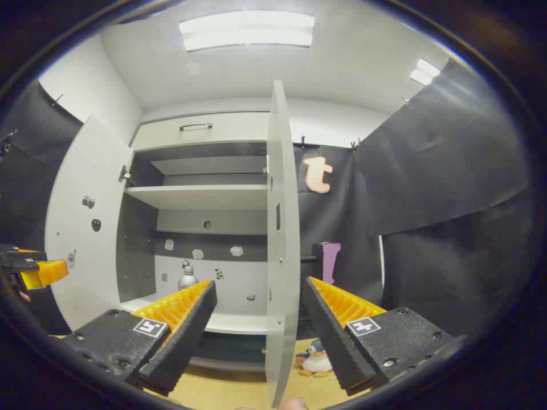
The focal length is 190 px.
Q: distance from camera to pixel (x=226, y=297)?
(A) 84.2 centimetres
(B) 57.9 centimetres
A: B
Q: Camera-to-pixel (x=346, y=205) range?
(A) 165.0 centimetres
(B) 480.0 centimetres
(C) 281.4 centimetres
(D) 96.7 centimetres
A: D
Q: What's the z-distance of pixel (x=329, y=128) from the camera?
(A) 40.6 centimetres
(B) 76.6 centimetres
(C) 144.9 centimetres
A: C
Q: Need depth of pixel (x=294, y=114) from the camera.
(A) 1580.6 centimetres
(B) 343.9 centimetres
(C) 160.4 centimetres
(D) 737.3 centimetres
A: C
Q: When you look at this photo, can you tell me which of the two, pixel (x=237, y=297) or pixel (x=112, y=139), is positioned farther away from the camera that took it?
(A) pixel (x=112, y=139)
(B) pixel (x=237, y=297)
A: B
Q: Pixel (x=134, y=140) is how far from the camera?
(A) 79.3 centimetres
(B) 27.5 centimetres
(C) 16.2 centimetres
(D) 46.7 centimetres
A: D
Q: how far is pixel (x=237, y=297) from pixel (x=329, y=128) in real life
(A) 348.2 centimetres
(B) 159.2 centimetres
(C) 761.7 centimetres
(D) 72.8 centimetres
A: B
